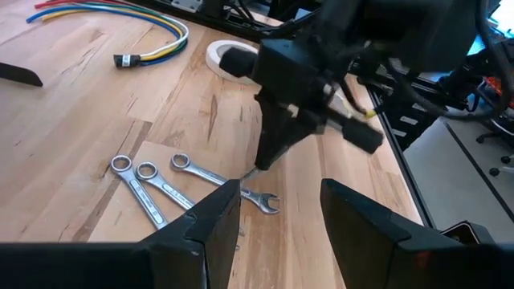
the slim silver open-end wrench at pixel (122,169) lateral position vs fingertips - Left by 0.146 m
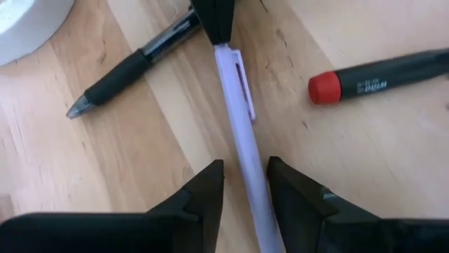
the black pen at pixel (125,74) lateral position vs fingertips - Left by 0.059 m
